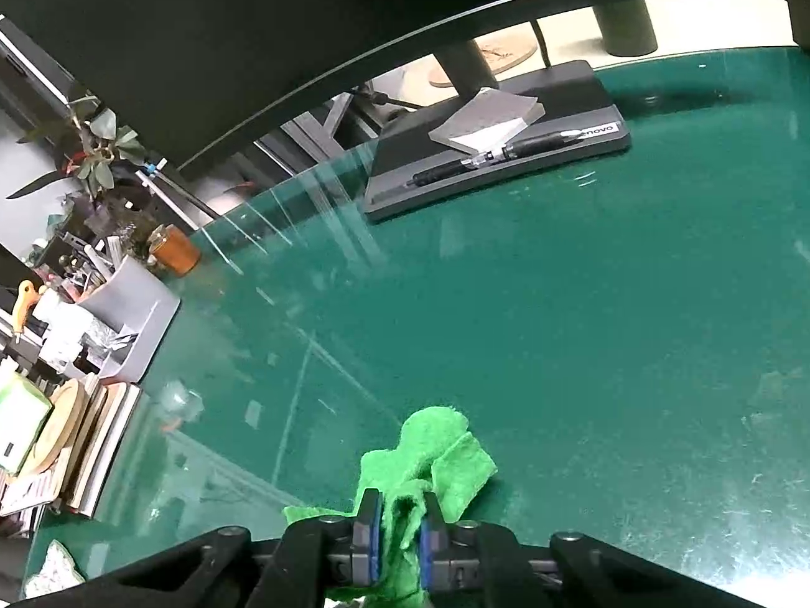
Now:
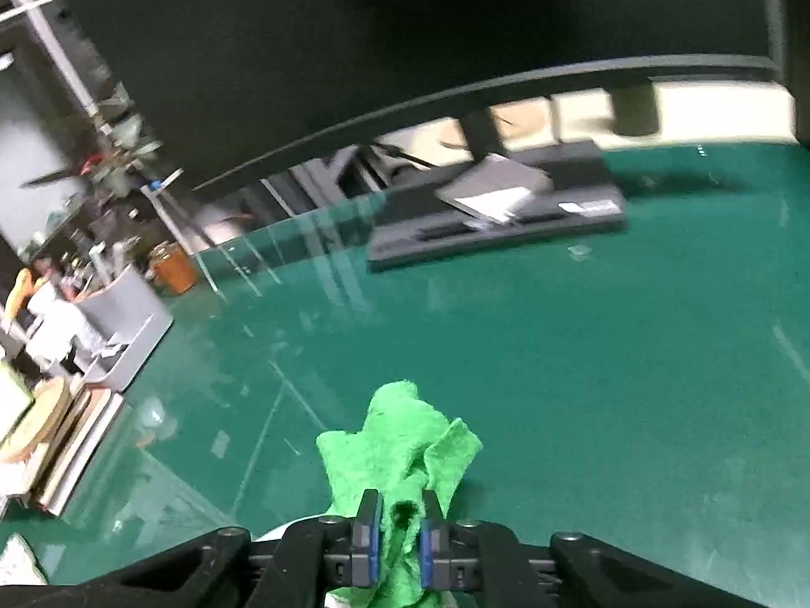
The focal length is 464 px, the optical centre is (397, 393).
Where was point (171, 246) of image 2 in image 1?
[167, 228]
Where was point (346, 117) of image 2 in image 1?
[321, 72]
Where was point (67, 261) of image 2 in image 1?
[65, 263]
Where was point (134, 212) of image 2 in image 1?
[128, 200]
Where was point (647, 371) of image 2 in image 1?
[668, 299]
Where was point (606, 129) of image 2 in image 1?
[599, 49]
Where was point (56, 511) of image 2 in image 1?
[88, 511]
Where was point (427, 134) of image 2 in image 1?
[416, 75]
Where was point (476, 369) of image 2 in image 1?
[490, 313]
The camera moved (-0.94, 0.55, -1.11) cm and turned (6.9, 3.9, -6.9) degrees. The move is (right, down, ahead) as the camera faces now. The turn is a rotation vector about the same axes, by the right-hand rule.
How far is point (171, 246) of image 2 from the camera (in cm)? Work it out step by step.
In image 1: (167, 228)
Lens distortion: too large to triangulate
Depth by eye ≈ 53.2 cm
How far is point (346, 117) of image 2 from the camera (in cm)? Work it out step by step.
In image 1: (321, 72)
Lens distortion: too large to triangulate
Depth by eye ≈ 32.0 cm
